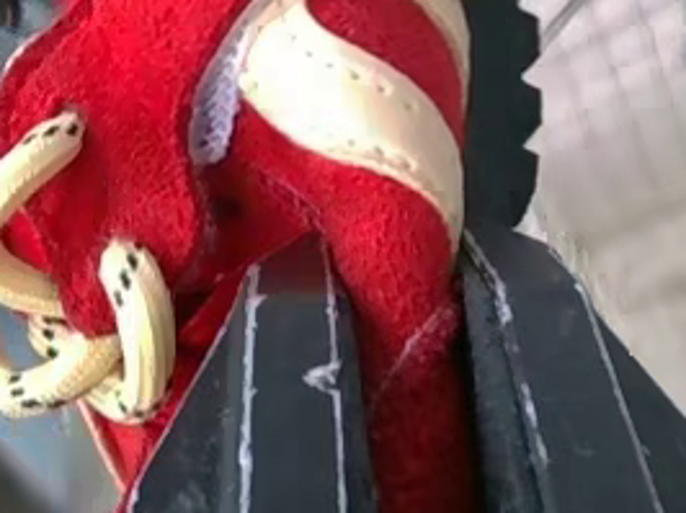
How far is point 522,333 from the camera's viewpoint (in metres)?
0.072

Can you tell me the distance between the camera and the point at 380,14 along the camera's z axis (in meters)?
0.090

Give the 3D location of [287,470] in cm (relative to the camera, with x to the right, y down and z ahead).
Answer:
(-0.3, 1.3, 6.2)

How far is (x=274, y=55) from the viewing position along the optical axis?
0.289ft

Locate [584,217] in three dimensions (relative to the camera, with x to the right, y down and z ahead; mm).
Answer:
(88, -15, 375)

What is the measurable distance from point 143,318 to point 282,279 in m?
0.022

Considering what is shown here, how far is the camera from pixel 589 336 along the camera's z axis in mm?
73

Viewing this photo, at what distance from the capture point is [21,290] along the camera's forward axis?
0.102m

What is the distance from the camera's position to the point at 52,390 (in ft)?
0.338

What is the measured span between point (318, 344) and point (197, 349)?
0.102 feet

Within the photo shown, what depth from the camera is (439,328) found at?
0.078 m

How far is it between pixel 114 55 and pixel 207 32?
0.040 ft

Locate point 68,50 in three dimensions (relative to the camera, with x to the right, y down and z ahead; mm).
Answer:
(-29, -22, 104)

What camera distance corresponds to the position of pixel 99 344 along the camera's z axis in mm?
102

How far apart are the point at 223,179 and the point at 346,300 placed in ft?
0.068

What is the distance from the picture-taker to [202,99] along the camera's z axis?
0.305 feet

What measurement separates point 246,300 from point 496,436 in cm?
2.1

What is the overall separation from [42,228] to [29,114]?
12 millimetres
